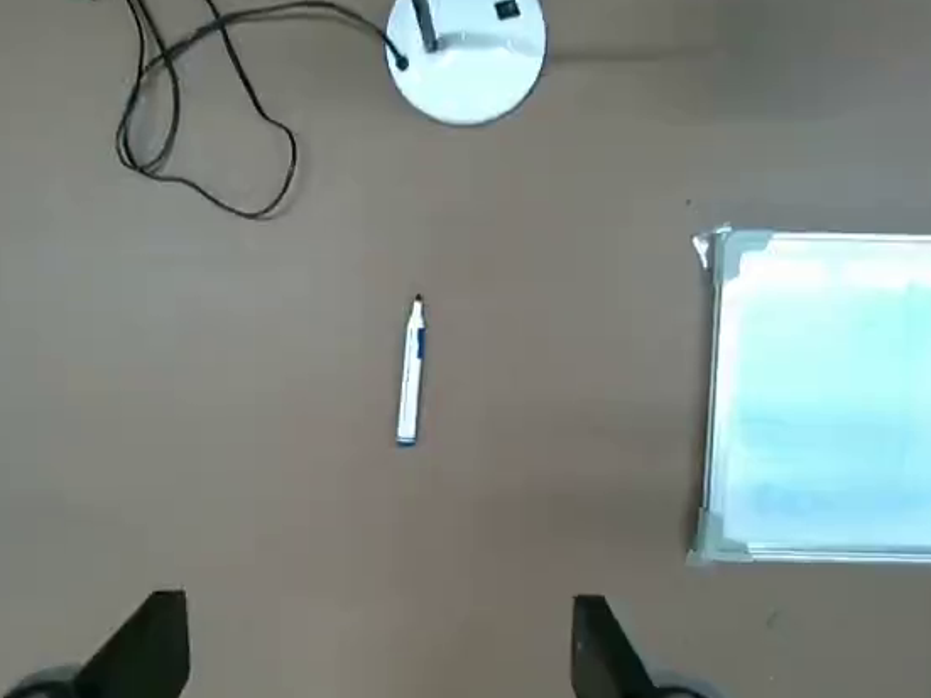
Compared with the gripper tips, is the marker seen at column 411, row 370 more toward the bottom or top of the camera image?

Top

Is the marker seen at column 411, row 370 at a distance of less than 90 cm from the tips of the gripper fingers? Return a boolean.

True

